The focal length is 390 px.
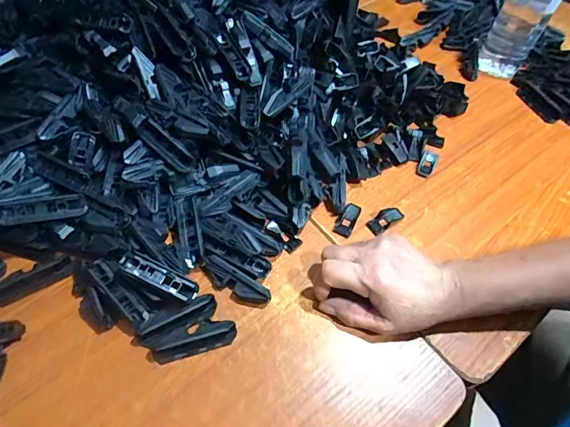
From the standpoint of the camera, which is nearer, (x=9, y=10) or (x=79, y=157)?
(x=79, y=157)

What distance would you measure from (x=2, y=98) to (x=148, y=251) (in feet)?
0.843

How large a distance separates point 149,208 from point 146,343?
0.129 metres

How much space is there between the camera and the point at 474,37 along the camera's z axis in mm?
632

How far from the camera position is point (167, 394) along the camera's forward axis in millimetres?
331

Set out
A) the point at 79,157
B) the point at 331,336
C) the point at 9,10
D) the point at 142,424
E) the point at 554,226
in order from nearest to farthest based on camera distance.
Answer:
the point at 142,424
the point at 331,336
the point at 79,157
the point at 554,226
the point at 9,10

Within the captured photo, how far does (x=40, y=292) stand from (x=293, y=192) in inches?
10.30

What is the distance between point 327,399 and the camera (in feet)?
1.096

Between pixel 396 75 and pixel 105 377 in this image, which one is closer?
pixel 105 377

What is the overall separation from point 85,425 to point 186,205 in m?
0.209

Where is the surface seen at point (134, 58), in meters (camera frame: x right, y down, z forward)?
(-0.162, -0.167, 0.421)

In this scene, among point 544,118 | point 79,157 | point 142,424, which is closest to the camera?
point 142,424

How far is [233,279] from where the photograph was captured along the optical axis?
1.221 ft

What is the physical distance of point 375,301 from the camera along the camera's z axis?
336 millimetres

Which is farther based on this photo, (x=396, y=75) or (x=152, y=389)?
(x=396, y=75)

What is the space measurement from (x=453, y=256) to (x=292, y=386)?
0.709ft

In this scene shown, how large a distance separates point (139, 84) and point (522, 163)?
0.473 m

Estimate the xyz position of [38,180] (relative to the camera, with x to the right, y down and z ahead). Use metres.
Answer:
(-0.248, -0.033, 0.396)

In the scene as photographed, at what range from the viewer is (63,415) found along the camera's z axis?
319 millimetres

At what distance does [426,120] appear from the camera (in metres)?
0.528

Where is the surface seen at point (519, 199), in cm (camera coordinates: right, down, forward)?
(27.8, -1.7, 47.0)

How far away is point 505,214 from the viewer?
45.5 centimetres

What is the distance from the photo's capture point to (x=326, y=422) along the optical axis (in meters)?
0.324
